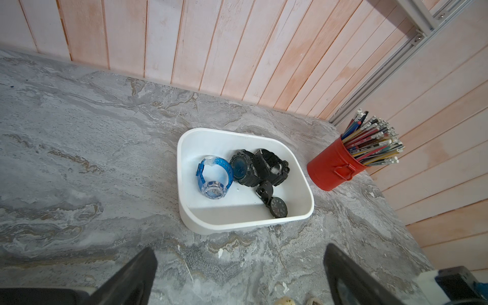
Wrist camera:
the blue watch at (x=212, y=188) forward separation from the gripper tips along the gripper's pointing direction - 6.2 in
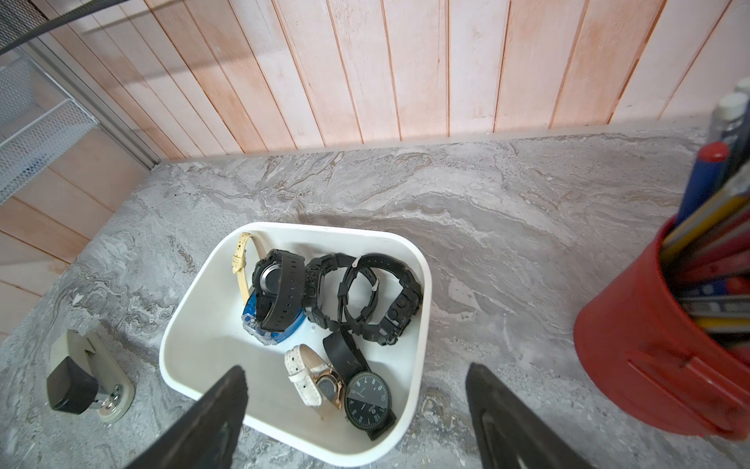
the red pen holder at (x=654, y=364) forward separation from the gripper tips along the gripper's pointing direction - 1.4 in
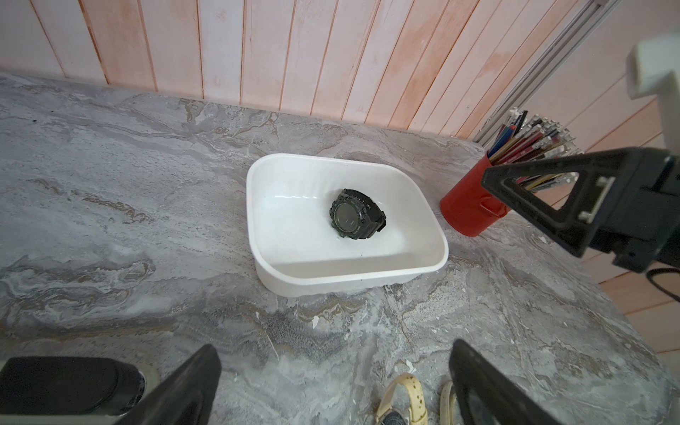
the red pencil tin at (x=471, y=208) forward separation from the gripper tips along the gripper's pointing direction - 11.6 in
